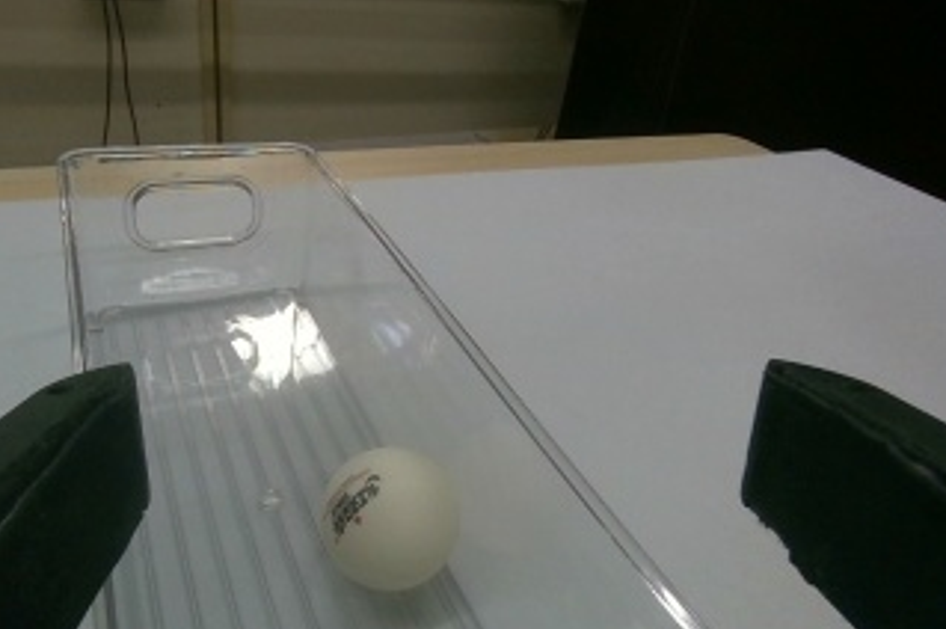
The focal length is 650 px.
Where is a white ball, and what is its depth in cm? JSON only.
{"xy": [389, 502], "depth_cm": 17.4}
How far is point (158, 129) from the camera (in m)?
1.420
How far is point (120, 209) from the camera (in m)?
0.263
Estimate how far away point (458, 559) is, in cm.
20.8
